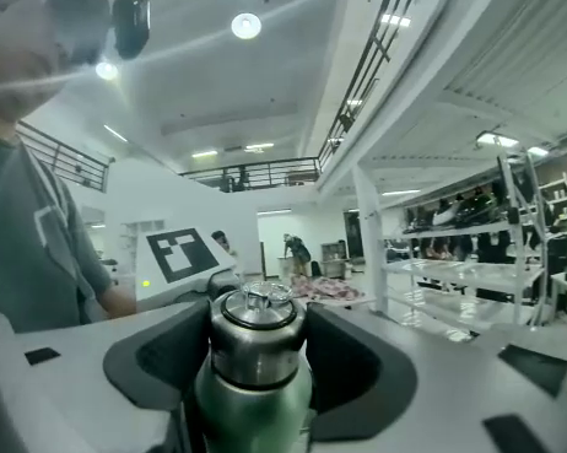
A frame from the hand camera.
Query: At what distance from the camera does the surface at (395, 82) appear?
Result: That's 1448 mm.
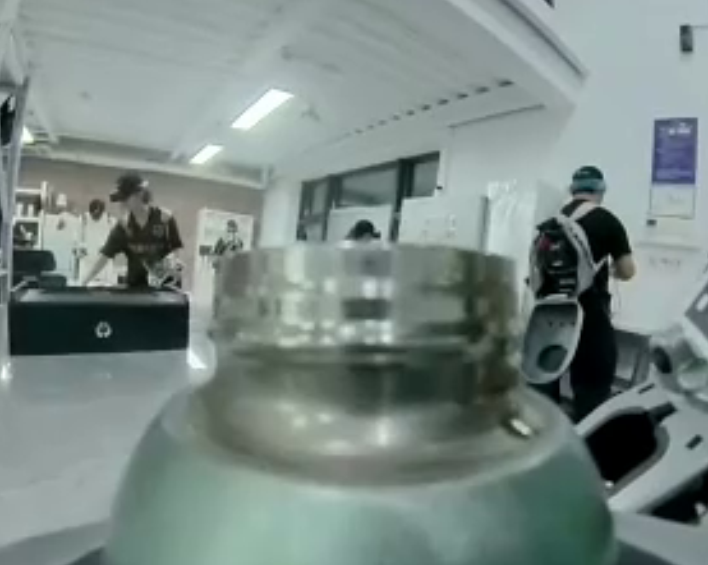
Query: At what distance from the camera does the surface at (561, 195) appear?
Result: That's 2733 mm.
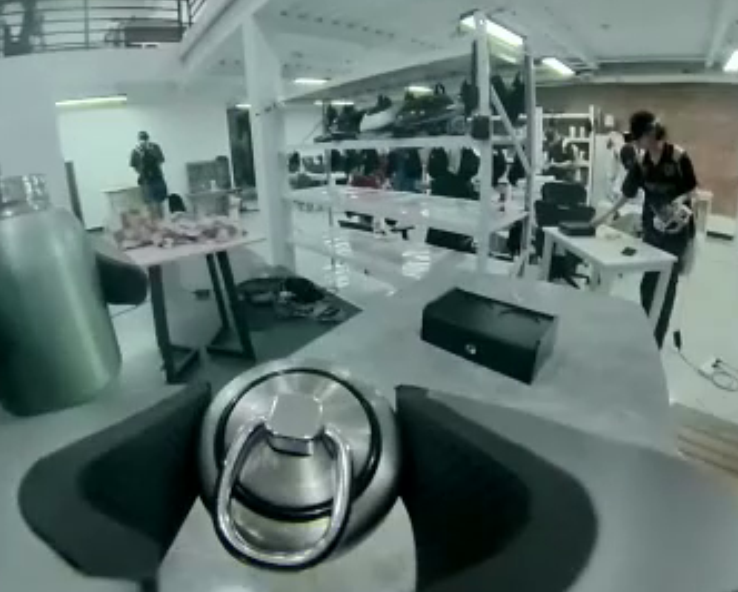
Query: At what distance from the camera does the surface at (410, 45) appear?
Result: That's 3933 mm.
